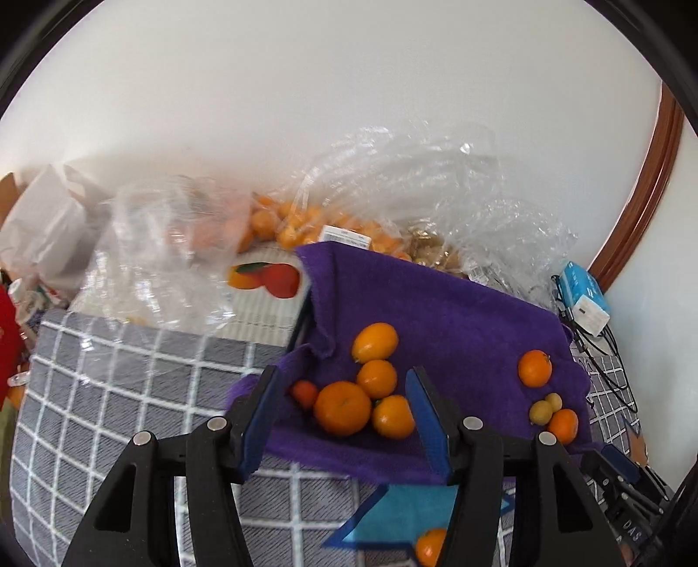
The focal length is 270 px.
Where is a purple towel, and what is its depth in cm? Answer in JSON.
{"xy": [466, 331], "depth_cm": 27.7}
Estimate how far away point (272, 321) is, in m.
0.246
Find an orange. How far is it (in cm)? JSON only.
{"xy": [343, 406], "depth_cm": 17.1}
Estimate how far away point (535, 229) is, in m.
0.302
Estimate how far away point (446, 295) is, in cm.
29.0
